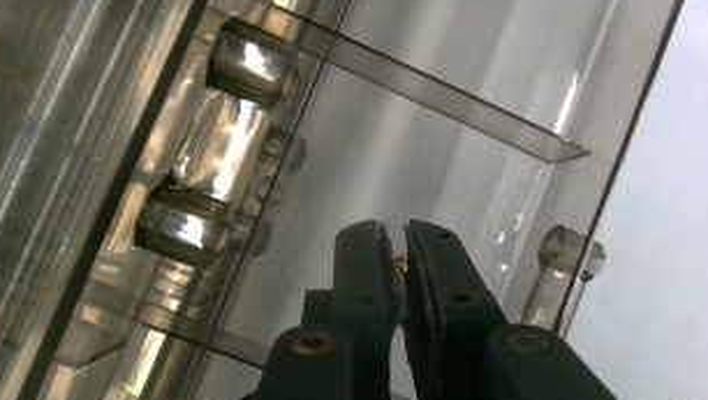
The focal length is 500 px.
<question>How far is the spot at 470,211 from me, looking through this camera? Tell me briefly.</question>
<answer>16.2 cm or so.</answer>
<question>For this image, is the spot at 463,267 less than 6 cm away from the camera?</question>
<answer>No</answer>
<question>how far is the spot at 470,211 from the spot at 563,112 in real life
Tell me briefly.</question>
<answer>roughly 4.6 cm</answer>
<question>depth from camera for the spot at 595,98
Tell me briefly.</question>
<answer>About 17.0 cm from the camera.</answer>
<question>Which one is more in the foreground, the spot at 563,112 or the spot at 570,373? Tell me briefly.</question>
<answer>Pretty sure it's the spot at 570,373.</answer>
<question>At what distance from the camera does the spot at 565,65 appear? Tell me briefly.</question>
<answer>The spot at 565,65 sits about 17.0 cm away.</answer>
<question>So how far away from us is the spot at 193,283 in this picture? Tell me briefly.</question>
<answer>Looks like 14.9 cm.</answer>
